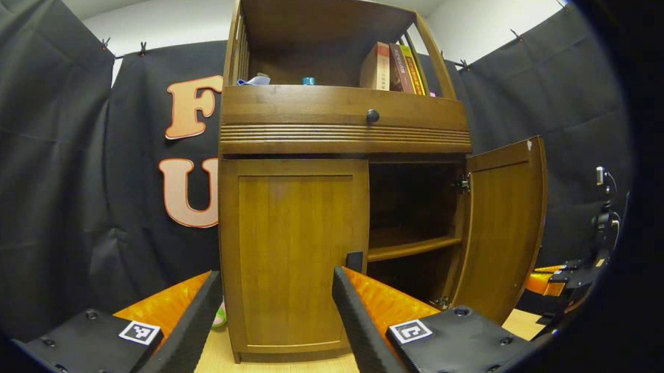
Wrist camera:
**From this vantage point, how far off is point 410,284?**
75.3 centimeters.

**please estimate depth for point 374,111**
43.1 centimeters.

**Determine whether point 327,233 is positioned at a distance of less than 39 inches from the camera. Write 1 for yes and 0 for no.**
1

